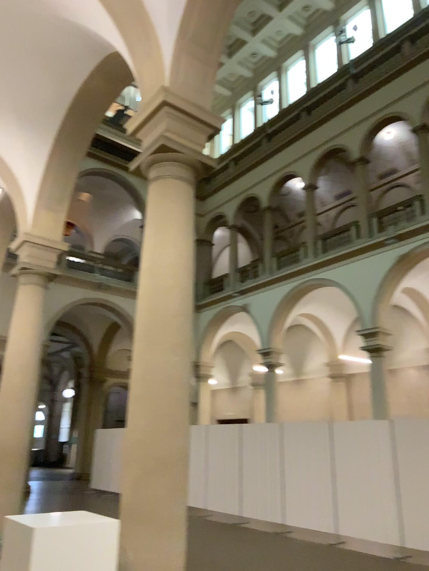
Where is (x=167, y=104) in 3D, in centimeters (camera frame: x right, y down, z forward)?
(-48, -179, 478)

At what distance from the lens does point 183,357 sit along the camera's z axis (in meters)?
4.08

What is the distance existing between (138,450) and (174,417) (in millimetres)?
372

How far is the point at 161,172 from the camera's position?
4.55 meters

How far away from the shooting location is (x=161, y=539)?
3.58 meters

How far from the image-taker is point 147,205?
4.48 m

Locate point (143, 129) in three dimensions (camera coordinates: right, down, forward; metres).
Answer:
(-0.73, -1.57, 4.85)

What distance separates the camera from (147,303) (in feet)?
13.5

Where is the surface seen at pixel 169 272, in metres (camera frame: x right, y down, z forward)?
(-0.40, -0.10, 4.24)

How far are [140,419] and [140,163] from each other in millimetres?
2447

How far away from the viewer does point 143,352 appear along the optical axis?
3.97m

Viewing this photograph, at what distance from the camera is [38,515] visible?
3.24 meters

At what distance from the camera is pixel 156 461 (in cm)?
370

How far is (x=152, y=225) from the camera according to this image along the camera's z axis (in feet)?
14.4
